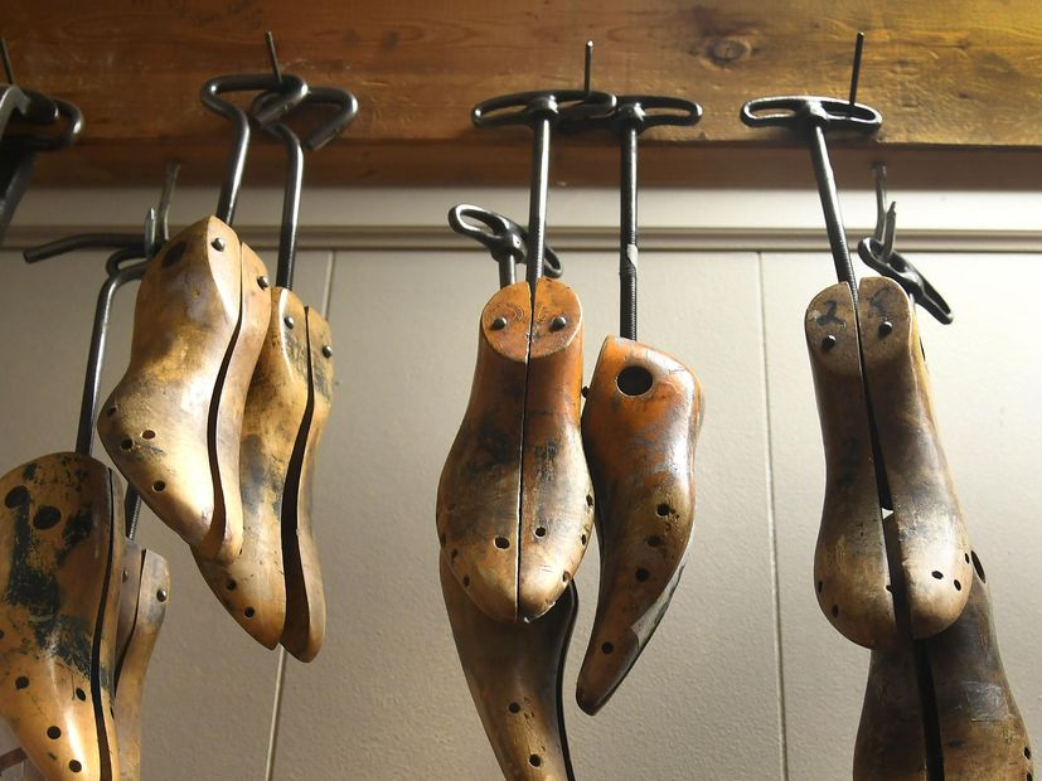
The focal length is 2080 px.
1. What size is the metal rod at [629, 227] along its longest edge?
0.13 m
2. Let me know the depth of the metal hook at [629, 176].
1.29 m
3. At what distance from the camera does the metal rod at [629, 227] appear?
1.25 m
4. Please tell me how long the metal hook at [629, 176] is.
0.15 m
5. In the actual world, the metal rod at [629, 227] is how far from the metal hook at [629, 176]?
0.05 m
